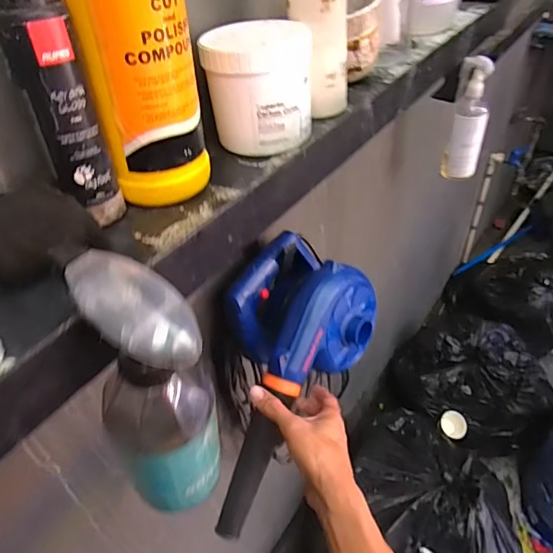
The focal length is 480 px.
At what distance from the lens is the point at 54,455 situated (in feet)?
1.644

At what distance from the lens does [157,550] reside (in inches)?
30.76

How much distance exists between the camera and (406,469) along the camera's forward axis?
1.224m

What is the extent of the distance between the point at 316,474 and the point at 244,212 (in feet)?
0.869

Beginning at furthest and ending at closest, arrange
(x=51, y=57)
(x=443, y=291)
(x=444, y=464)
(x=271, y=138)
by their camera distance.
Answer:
1. (x=443, y=291)
2. (x=444, y=464)
3. (x=271, y=138)
4. (x=51, y=57)

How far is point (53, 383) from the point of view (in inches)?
10.06

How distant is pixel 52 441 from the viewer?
49.4cm

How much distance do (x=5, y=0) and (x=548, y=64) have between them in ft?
8.507

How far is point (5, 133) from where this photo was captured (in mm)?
345

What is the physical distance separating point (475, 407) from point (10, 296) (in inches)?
56.14

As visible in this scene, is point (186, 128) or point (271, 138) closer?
point (186, 128)

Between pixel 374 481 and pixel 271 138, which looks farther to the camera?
pixel 374 481

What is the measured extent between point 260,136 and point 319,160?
2.64 inches

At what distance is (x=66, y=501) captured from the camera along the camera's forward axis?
0.540 m

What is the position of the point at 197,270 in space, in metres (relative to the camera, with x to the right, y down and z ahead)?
(-0.054, -0.004, 0.324)

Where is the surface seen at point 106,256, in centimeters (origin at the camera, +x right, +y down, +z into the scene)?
(-8.7, -1.0, 24.4)

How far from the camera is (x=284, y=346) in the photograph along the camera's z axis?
22.39 inches

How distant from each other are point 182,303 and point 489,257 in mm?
2253

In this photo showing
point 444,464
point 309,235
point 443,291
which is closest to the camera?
point 309,235

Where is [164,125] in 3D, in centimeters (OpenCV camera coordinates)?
(-8.3, -11.1, 35.0)

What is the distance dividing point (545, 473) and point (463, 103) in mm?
1115

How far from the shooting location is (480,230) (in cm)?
215.3

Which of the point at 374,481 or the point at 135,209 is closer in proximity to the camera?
the point at 135,209
